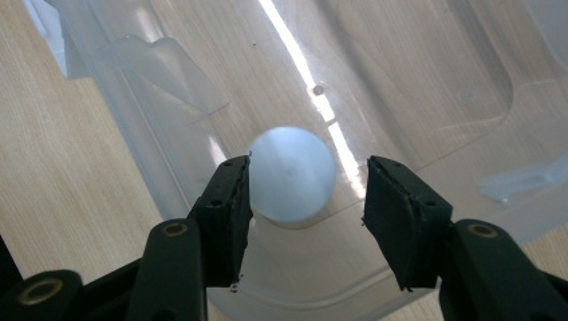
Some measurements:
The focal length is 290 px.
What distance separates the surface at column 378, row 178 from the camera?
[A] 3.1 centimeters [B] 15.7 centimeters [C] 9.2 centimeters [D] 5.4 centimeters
C
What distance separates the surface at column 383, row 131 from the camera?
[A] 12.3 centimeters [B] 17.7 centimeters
B
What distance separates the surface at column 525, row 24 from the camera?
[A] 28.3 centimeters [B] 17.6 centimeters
B
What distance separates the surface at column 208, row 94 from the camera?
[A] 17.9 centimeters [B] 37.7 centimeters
A
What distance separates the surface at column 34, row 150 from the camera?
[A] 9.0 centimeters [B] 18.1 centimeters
B
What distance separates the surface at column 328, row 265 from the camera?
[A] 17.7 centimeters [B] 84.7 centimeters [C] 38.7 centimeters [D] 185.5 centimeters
A
